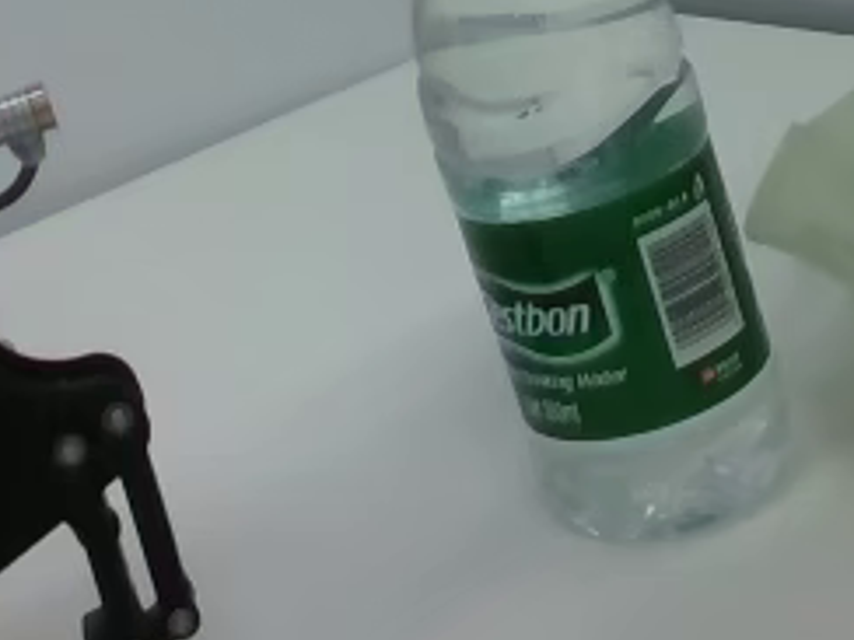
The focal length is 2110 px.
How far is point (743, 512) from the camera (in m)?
0.476
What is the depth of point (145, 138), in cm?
91.8
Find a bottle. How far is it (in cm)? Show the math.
Location: (565, 120)
Endpoints: (447, 179), (701, 102)
Size in the image = √((701 - 447)² + (179 - 102)²) = 265 px
Real size ≈ 5.8 cm
Distance from the camera = focal length × real size / size in the image = 2110 × 5.8 / 265 = 46.2 cm
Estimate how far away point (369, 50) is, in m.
0.962
